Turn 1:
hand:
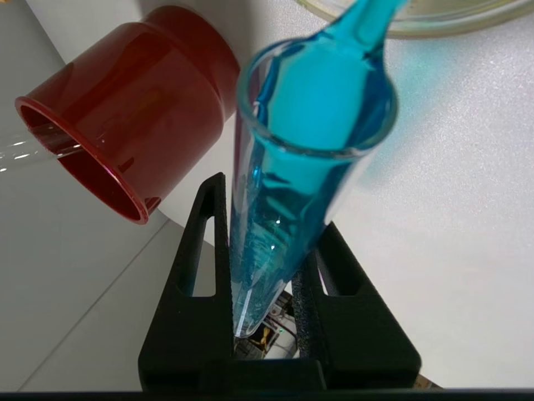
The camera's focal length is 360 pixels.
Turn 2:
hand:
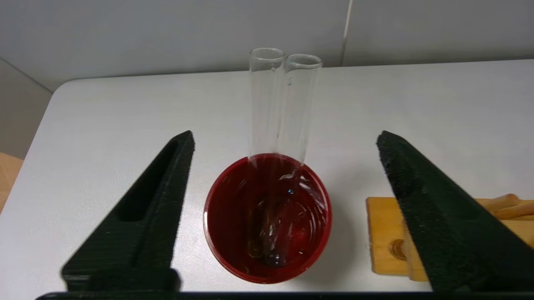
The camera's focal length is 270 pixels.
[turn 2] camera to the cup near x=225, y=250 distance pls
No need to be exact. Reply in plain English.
Close to 18 cm.
